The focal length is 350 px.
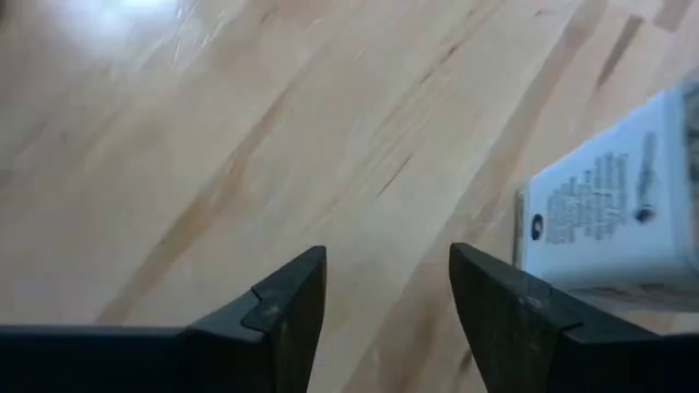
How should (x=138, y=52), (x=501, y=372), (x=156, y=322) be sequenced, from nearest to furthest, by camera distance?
1. (x=501, y=372)
2. (x=156, y=322)
3. (x=138, y=52)

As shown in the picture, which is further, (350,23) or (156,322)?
(350,23)

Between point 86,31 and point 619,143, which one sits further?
point 86,31

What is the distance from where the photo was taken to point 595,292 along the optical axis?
10.0 cm

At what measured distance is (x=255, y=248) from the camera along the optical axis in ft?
0.46

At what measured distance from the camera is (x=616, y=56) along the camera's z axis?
0.516 feet

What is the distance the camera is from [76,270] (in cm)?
13.8

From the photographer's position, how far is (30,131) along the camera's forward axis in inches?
5.97

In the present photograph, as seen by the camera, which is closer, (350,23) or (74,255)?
(74,255)

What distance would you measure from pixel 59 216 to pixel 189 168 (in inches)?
2.18

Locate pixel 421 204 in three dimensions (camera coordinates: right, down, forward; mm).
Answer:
(28, 2, 142)

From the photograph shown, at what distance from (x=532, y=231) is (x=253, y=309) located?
0.11 meters

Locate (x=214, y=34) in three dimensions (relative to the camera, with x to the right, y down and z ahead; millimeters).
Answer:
(-63, -77, 163)

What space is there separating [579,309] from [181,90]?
16.4 centimetres

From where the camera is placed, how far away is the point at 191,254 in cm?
13.9

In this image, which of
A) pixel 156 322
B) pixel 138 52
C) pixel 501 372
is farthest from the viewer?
pixel 138 52

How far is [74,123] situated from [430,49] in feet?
0.53

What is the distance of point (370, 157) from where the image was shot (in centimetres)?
14.7

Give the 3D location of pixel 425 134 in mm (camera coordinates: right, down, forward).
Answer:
(31, -28, 149)

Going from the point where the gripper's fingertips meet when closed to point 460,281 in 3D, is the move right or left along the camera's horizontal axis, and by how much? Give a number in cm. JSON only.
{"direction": "right", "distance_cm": 1.9}

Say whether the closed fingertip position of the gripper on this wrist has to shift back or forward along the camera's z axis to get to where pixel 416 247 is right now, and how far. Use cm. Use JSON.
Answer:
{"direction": "forward", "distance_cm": 2.9}

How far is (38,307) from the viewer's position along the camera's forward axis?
0.13 meters

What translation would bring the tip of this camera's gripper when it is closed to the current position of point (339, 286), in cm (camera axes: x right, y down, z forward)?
(-1.5, 1.4, 2.6)

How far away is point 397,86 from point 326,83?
3.1 centimetres

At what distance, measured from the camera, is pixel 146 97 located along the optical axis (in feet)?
0.51

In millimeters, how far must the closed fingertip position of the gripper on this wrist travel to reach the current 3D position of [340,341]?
42
